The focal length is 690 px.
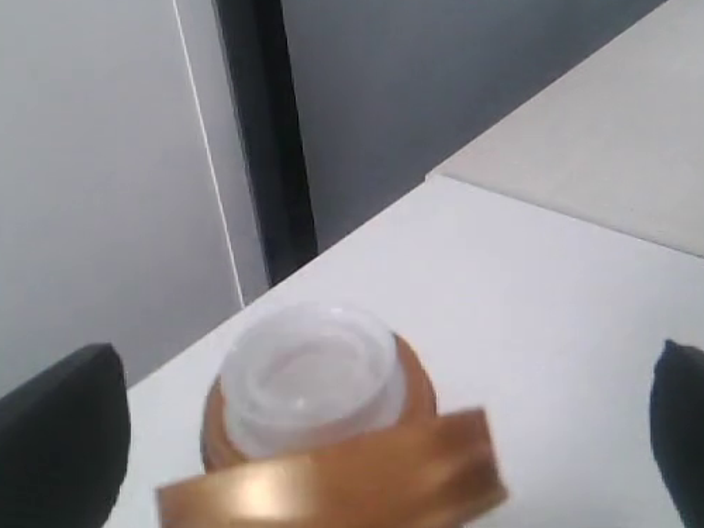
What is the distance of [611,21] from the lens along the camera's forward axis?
1.623 m

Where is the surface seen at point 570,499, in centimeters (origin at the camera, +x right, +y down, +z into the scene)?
(11.2, 11.9, 36.2)

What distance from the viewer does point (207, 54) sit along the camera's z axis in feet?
2.980

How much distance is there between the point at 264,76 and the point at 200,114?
0.108 metres

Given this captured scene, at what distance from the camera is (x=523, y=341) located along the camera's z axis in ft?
1.510

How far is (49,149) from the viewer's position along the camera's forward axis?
2.670ft

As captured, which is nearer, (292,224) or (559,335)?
(559,335)

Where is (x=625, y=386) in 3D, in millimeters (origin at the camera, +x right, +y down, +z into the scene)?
(165, 73, 420)

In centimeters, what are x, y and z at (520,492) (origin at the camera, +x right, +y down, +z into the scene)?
(8.8, 11.8, 36.9)

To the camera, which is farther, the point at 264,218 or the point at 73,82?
the point at 264,218

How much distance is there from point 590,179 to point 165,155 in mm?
562

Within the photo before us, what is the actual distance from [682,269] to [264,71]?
660mm

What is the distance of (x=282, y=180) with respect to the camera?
1.074 metres

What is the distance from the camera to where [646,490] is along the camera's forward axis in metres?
0.362

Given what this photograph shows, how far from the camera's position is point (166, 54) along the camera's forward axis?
87.3 cm

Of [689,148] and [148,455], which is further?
[689,148]

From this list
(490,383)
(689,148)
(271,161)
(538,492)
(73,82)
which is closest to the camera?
(538,492)

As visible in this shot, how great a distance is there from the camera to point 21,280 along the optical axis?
0.854 m

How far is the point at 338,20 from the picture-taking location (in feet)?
3.314

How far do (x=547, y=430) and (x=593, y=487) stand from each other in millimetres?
43

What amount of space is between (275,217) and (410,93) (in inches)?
12.95

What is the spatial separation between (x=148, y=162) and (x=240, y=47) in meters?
0.198

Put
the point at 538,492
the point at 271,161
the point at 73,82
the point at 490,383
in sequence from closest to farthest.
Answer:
1. the point at 538,492
2. the point at 490,383
3. the point at 73,82
4. the point at 271,161
